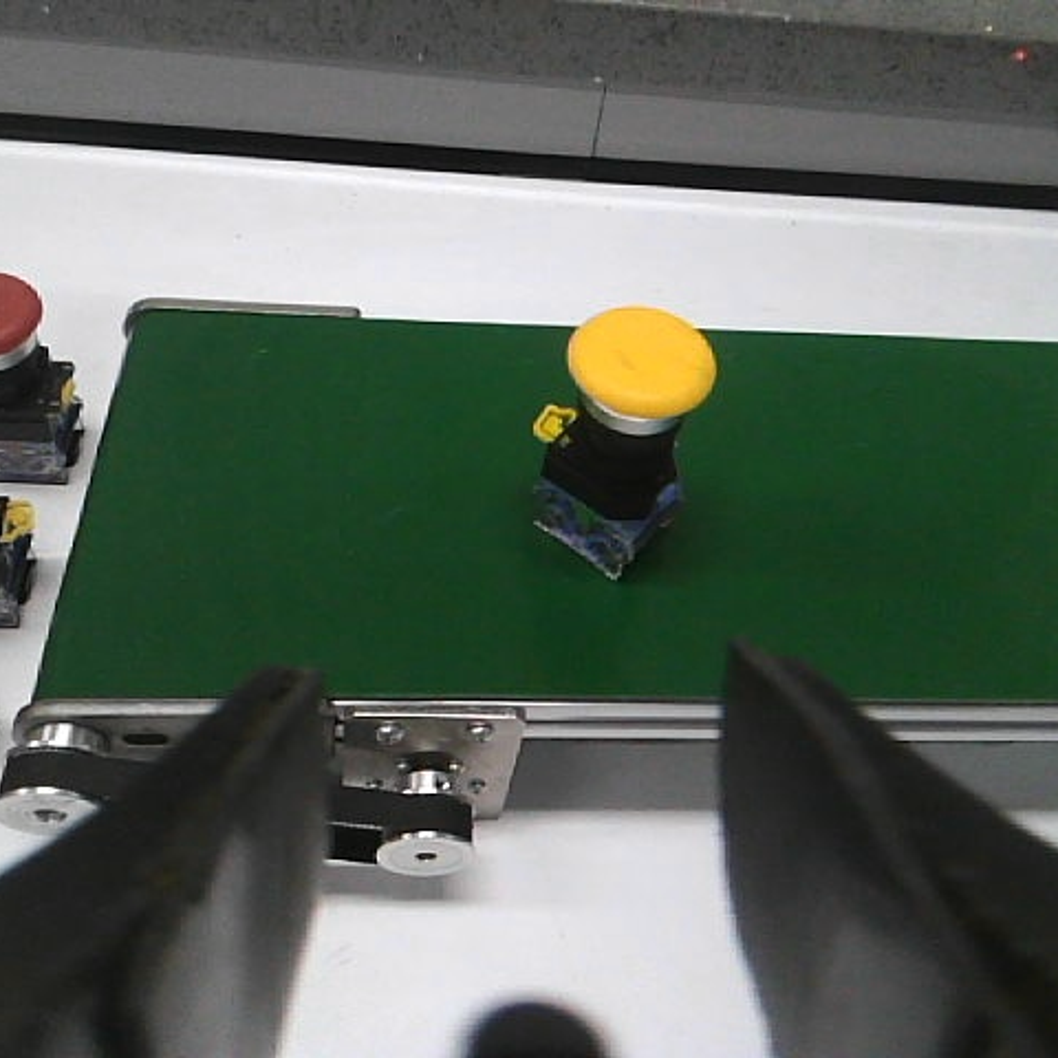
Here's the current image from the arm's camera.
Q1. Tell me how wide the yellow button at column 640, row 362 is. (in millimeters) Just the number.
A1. 36

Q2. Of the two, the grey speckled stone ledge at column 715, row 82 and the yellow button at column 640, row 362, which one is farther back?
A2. grey speckled stone ledge

